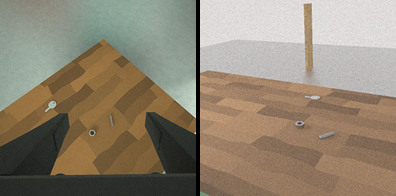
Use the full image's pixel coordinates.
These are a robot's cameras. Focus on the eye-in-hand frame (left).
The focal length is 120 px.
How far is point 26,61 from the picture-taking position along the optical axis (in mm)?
1395

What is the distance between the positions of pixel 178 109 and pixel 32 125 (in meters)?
0.505

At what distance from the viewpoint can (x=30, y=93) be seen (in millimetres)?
464

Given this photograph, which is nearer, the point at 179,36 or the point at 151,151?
the point at 151,151

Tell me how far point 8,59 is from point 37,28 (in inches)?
19.95

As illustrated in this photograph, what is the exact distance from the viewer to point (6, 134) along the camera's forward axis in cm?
41.8

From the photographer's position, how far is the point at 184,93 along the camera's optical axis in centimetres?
116.9

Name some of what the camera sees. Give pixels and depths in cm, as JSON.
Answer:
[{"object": "key", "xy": [51, 105], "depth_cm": 43.9}, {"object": "nut", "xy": [90, 133], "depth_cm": 39.4}]

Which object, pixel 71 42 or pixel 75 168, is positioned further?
pixel 71 42

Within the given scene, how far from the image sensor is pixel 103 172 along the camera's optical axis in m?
0.363

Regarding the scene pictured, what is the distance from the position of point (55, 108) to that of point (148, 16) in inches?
68.75

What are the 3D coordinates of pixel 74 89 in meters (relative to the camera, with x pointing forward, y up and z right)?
(0.460, 0.033, -0.085)

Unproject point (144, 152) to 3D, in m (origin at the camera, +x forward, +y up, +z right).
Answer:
(0.373, -0.173, 0.146)

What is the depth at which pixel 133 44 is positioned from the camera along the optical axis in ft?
4.602

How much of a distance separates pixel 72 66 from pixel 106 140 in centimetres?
31.1

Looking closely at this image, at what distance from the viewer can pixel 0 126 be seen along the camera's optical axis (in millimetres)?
429

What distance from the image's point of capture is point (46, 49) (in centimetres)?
143.4
